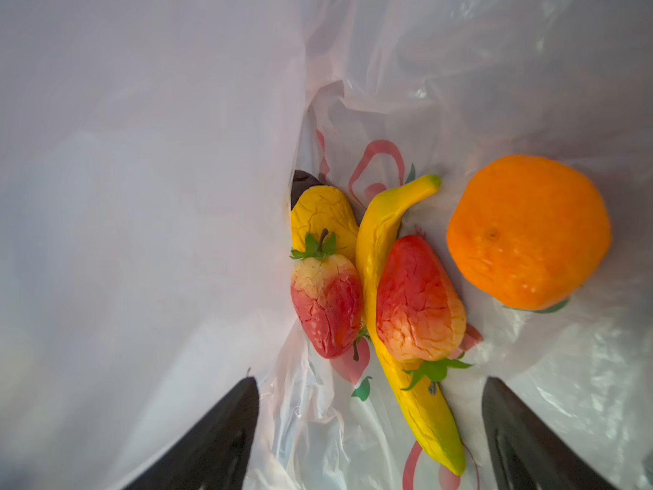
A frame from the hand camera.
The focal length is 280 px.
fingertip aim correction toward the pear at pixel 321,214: 39 millimetres left and 1 millimetre up
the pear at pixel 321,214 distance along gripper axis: 150 millimetres
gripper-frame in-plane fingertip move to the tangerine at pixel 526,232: 56 millimetres right and 45 millimetres up
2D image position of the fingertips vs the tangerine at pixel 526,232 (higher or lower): lower
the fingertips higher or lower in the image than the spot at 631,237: lower
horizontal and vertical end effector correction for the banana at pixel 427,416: 38 millimetres right and 91 millimetres down
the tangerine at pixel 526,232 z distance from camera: 100 millimetres
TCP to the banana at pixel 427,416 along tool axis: 52 millimetres
